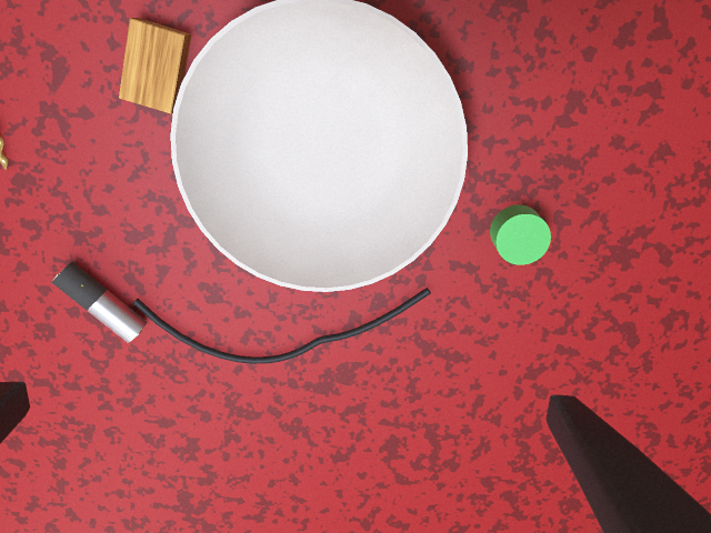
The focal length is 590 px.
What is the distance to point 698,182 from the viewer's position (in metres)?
0.407

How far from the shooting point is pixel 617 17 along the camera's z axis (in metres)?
0.367

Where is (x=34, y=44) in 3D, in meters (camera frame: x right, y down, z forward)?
(-0.207, -0.143, 0.379)

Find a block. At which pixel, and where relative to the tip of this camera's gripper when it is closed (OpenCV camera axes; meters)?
[153,64], offset (-0.113, -0.153, 0.247)

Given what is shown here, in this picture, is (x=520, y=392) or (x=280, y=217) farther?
(x=520, y=392)

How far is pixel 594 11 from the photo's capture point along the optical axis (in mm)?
366

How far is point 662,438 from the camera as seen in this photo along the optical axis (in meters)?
0.491

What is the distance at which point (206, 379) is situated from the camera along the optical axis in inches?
18.71

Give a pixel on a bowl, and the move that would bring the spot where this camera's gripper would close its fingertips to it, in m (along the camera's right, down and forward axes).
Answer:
[319,143], offset (-0.011, -0.111, 0.277)

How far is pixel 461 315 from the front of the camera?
450mm

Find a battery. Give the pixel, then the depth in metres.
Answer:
[99, 302], 0.428 metres

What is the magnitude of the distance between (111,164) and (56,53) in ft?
0.252

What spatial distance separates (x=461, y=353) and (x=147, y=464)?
289 millimetres

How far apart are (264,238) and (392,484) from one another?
0.840ft

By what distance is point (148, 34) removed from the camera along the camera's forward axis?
359 mm

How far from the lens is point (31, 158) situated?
407 millimetres

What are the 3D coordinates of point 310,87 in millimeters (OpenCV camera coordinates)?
(-29, -117, 382)

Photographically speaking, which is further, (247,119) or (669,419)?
(669,419)

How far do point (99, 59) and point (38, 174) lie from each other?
0.312 ft

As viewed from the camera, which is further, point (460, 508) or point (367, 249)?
point (460, 508)

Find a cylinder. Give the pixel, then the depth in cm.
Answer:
(520, 234), 40.1 cm
